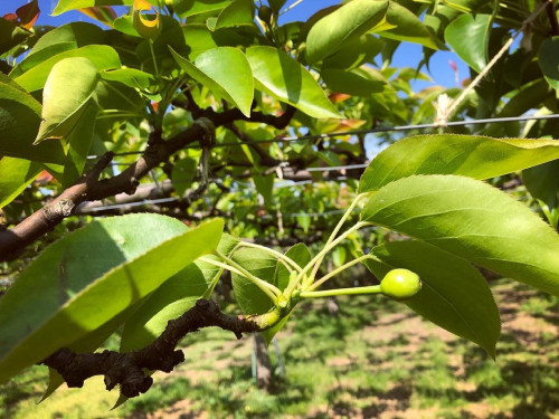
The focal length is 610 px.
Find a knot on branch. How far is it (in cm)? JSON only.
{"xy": [149, 353], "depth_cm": 25.6}
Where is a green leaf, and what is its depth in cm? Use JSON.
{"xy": [445, 289], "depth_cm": 27.3}
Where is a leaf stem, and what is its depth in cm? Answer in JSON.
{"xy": [334, 234], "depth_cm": 28.1}
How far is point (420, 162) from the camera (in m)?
0.259
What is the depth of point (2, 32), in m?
0.345
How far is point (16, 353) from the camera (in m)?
0.188
